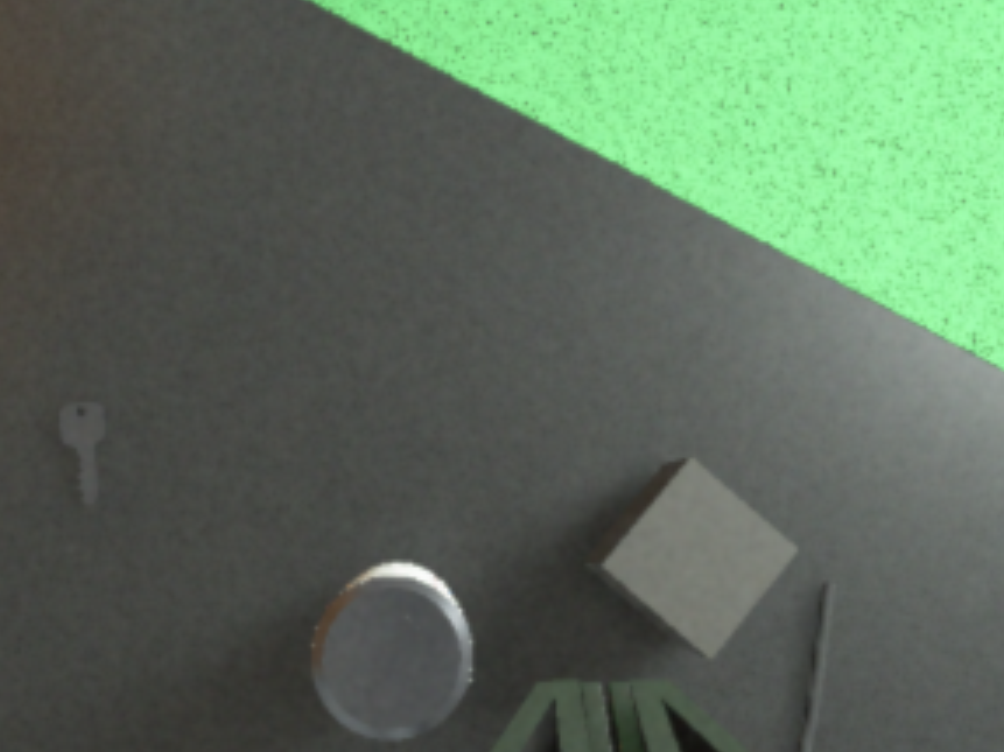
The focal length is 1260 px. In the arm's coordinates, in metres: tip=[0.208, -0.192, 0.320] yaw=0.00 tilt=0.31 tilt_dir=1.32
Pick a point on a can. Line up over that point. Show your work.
Can: at (393, 652)
Going straight down, the gripper lands at: (457, 582)
Offset right in the image ≈ -0.026 m
Offset up in the image ≈ -0.016 m
Image right, in the arm's axes = (cos(yaw), sin(yaw)) = (cos(0.00), sin(0.00)) = (1.000, 0.000)
Image up, in the arm's axes = (-sin(yaw), cos(yaw)) = (0.000, 1.000)
Move = offset right × image right + offset up × image up = -0.026 × (1.000, 0.000) + (-0.016) × (0.000, 1.000) = (-0.026, -0.016) m
Goal = tip + move = (0.208, -0.192) + (-0.026, -0.016) = (0.182, -0.208) m
Length of the move = √((-0.026)² + (-0.016)²) = 0.031 m
Already lined up (within 0.02 m)? 0.031 ≥ 0.02, so no
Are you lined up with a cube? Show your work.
Cube: at (690, 557)
Going straight down, the gripper lands at: (457, 582)
Offset right in the image ≈ 0.090 m
Offset up in the image ≈ 0.011 m
Image right, in the arm's axes = (cos(yaw), sin(yaw)) = (cos(0.00), sin(0.00)) = (1.000, 0.000)
Image up, in the arm's axes = (-sin(yaw), cos(yaw)) = (0.000, 1.000)
Move = offset right × image right + offset up × image up = 0.090 × (1.000, 0.000) + 0.011 × (0.000, 1.000) = (0.090, 0.011) m
Goal = tip + move = (0.208, -0.192) + (0.090, 0.011) = (0.298, -0.181) m
Length of the move = √(0.090² + 0.011²) = 0.091 m
Lined up (within 0.02 m)? 0.091 ≥ 0.02, so no
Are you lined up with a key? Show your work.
Key: at (85, 442)
Going straight down, the gripper lands at: (457, 582)
Offset right in the image ≈ -0.159 m
Offset up in the image ≈ 0.061 m
Image right, in the arm's axes = (cos(yaw), sin(yaw)) = (cos(0.00), sin(0.00)) = (1.000, 0.000)
Image up, in the arm's axes = (-sin(yaw), cos(yaw)) = (0.000, 1.000)
Move = offset right × image right + offset up × image up = -0.159 × (1.000, 0.000) + 0.061 × (0.000, 1.000) = (-0.159, 0.061) m
Goal = tip + move = (0.208, -0.192) + (-0.159, 0.061) = (0.049, -0.131) m
Length of the move = √((-0.159)² + 0.061²) = 0.170 m
Lined up (within 0.02 m)? 0.170 ≥ 0.02, so no
